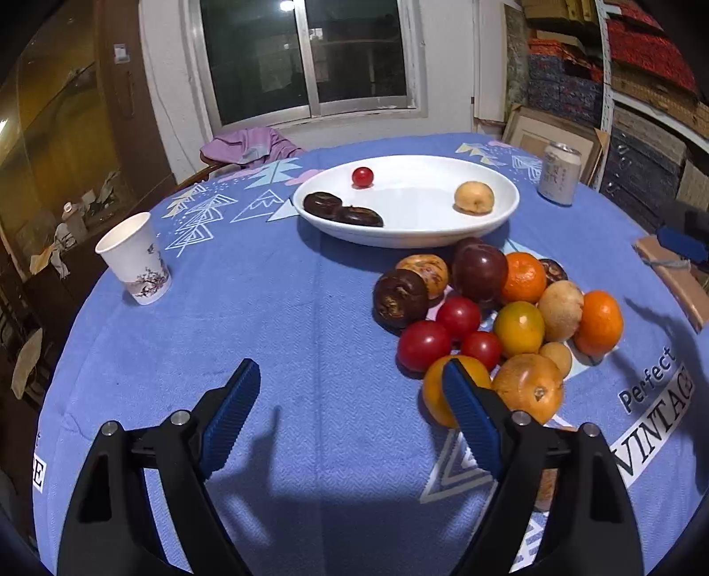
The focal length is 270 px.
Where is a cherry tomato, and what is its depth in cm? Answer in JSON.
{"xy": [424, 343], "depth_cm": 14.8}
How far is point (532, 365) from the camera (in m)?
0.12
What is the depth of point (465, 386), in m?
0.09
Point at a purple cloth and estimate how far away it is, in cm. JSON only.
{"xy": [252, 146], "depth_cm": 92.2}
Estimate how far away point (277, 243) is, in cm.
28.9
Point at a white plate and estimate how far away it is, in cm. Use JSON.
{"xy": [412, 192], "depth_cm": 33.2}
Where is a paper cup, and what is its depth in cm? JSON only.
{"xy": [129, 248], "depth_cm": 19.5}
